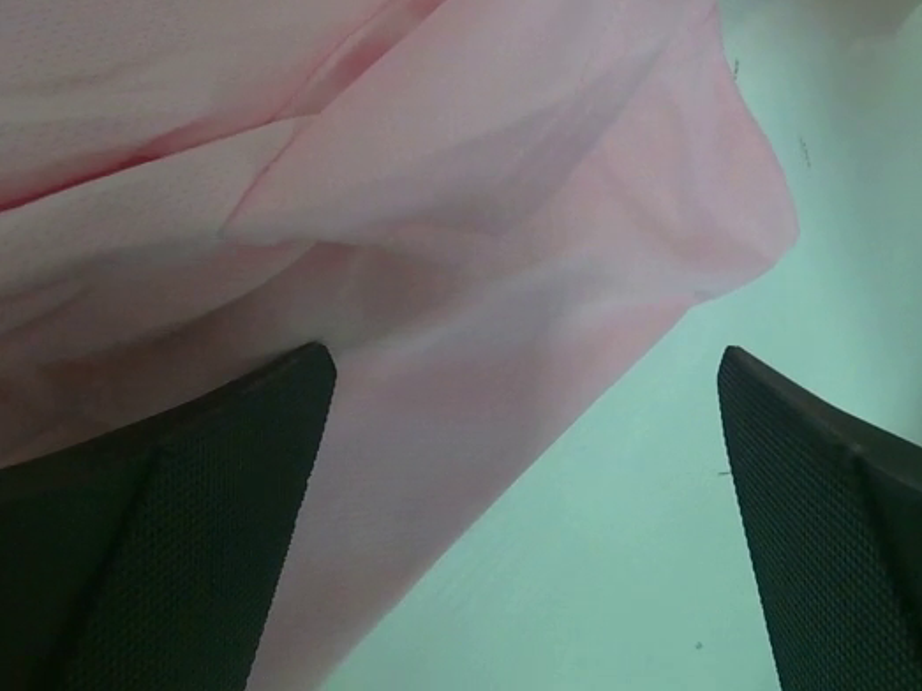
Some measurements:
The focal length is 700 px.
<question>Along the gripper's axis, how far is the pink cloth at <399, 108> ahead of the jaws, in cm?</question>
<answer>4.4 cm forward.</answer>
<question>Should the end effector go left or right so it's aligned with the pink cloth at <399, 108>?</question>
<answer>Left, that's it.</answer>
